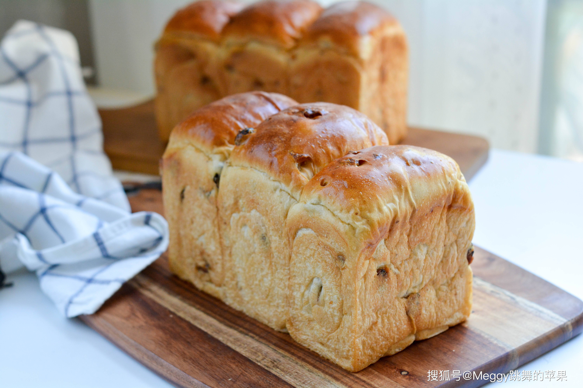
Checking: how far is the loaf of bread at pixel <272, 196> from my camera right now?
1: 23.7 cm
2: 108.1 cm
3: 11.1 cm
4: 50.6 cm
=> 4: 50.6 cm
Range to the wooden cutting board at pixel <148, 149>?
1: 122.9 cm
2: 84.0 cm
3: 57.4 cm
4: 179.9 cm
=> 2: 84.0 cm
How much distance separates the camera from point <77, 181>?
1: 46.3 cm
2: 74.6 cm
=> 2: 74.6 cm
How far is point <385, 54> from where the picture was taken?
1: 533.5 cm
2: 149.8 cm
3: 79.4 cm
4: 282.7 cm
=> 3: 79.4 cm
